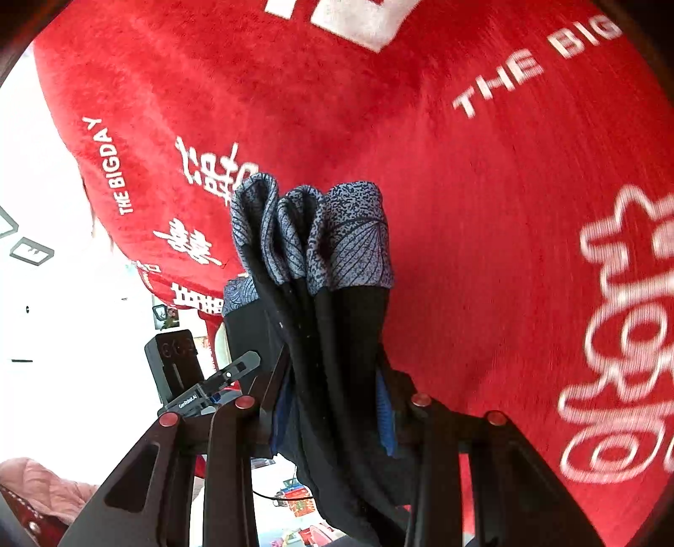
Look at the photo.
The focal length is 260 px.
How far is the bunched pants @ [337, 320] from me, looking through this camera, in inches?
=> Close to 4.2 inches.
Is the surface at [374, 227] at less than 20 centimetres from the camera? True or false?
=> True
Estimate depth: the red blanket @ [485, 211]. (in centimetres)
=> Its depth is about 15.8 centimetres.
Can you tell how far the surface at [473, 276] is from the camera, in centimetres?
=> Around 17.0 centimetres.
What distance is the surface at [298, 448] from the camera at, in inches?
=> The depth is 4.3 inches.
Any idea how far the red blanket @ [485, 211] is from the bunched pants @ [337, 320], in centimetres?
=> The distance is about 13.8 centimetres.
